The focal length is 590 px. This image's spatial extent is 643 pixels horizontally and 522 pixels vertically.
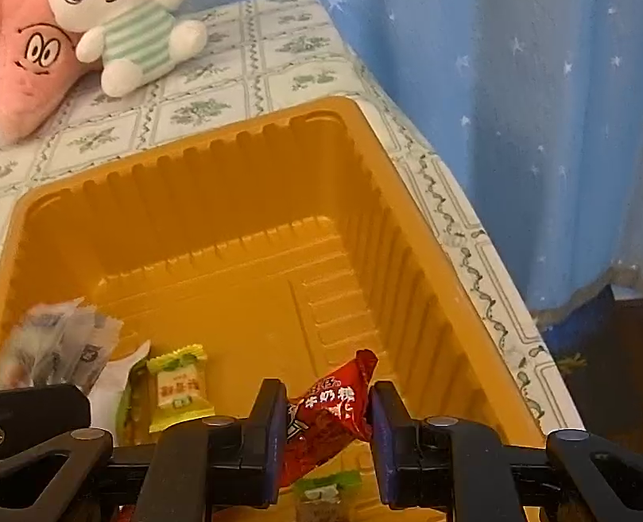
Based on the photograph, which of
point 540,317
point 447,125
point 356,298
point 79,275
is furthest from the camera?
point 540,317

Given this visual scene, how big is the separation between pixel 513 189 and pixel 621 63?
27.8 cm

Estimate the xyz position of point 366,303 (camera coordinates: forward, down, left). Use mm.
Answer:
(315, 23, -24)

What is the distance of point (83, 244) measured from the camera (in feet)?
1.162

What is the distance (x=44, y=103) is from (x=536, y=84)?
25.53 inches

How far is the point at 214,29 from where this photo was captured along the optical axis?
0.651 meters

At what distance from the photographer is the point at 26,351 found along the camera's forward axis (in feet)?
0.563

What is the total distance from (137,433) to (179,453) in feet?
0.676

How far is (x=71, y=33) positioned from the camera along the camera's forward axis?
0.550 meters

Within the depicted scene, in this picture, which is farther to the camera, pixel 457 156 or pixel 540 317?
pixel 540 317

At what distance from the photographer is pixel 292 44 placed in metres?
0.570

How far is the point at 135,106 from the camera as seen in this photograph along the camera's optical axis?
1.763 feet

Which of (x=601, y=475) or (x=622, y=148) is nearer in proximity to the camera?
(x=601, y=475)

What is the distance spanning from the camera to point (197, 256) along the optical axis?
36.9 cm

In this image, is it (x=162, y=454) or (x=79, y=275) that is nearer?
(x=162, y=454)

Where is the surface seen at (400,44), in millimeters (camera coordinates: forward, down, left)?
(809, -310, -112)

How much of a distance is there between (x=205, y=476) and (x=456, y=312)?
0.509 ft

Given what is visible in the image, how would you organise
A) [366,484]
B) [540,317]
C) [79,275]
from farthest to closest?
[540,317] > [79,275] > [366,484]

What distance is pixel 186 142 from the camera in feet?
1.132

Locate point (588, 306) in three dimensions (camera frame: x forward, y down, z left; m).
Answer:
(1.205, 0.100, -0.580)

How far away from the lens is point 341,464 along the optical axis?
0.831 feet

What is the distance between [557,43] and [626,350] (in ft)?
2.259

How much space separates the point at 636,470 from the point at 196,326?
0.910 feet
